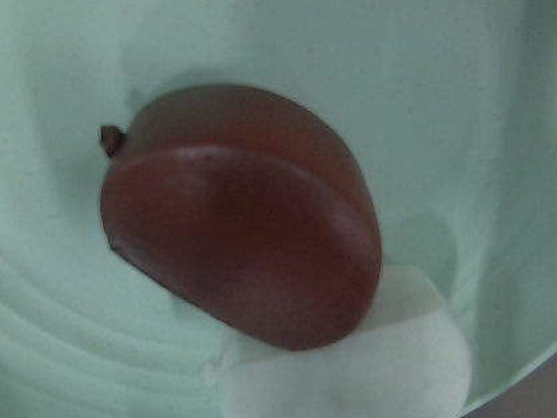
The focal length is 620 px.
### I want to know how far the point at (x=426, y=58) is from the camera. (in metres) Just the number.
0.144

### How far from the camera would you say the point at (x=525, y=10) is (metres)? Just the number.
0.140

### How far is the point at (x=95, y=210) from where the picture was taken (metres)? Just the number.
0.151

